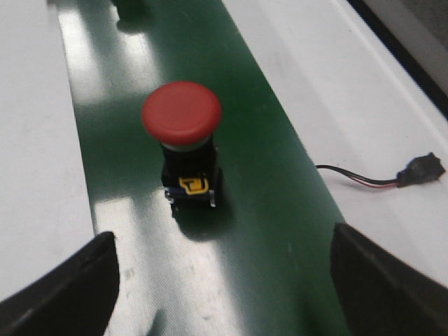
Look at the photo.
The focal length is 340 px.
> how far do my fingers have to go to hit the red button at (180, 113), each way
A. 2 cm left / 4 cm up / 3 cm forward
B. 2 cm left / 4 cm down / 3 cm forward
A
